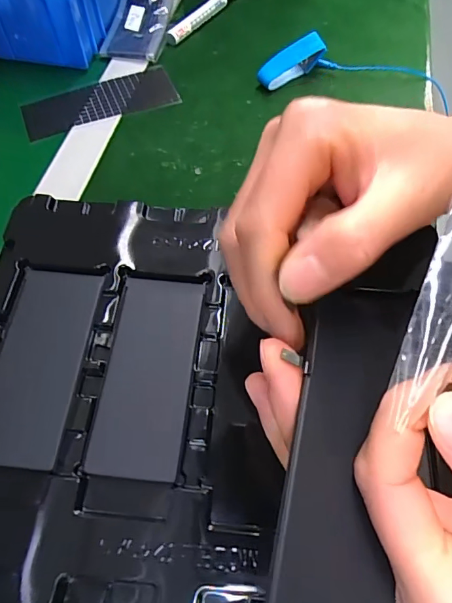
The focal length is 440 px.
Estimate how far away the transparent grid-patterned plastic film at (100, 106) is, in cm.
43.5
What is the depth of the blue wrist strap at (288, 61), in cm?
43.9
